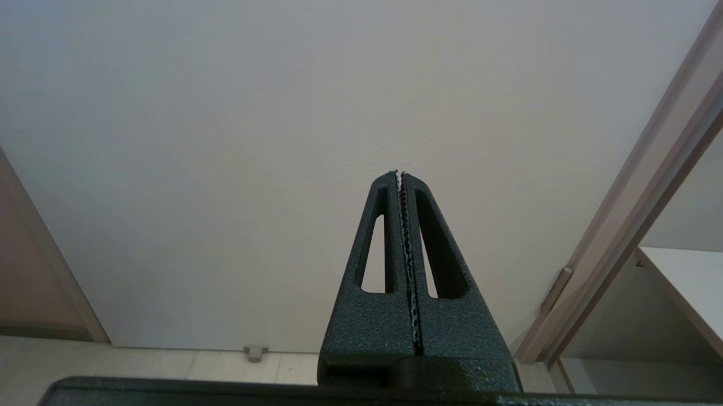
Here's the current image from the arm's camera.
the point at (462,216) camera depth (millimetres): 594
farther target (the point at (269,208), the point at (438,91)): point at (269,208)
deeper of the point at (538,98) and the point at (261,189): point at (261,189)
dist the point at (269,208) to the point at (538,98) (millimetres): 416
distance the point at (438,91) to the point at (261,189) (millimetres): 292
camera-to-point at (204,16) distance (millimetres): 412
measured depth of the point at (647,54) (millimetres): 437
